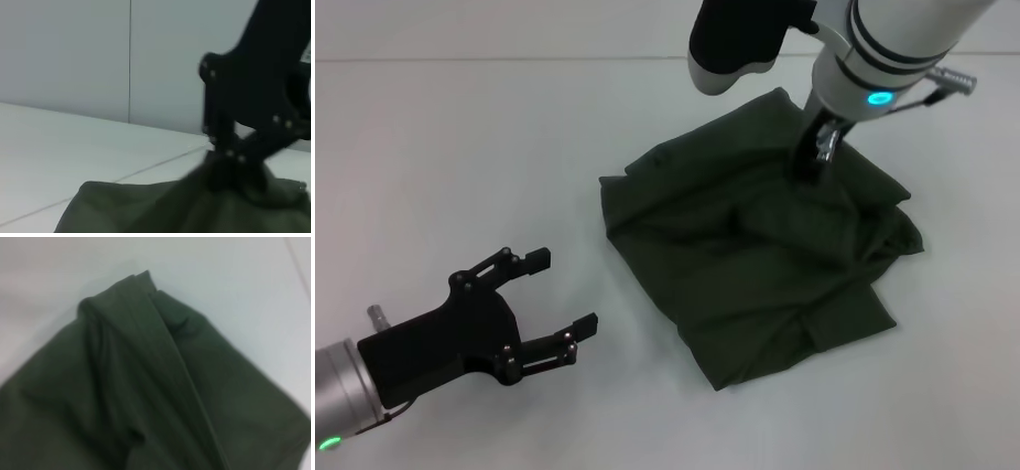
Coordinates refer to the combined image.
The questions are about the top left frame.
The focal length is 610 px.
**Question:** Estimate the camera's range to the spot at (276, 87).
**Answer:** about 0.367 meters

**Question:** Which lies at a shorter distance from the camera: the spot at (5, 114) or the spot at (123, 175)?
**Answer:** the spot at (123, 175)

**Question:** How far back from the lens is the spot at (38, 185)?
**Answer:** about 0.703 meters

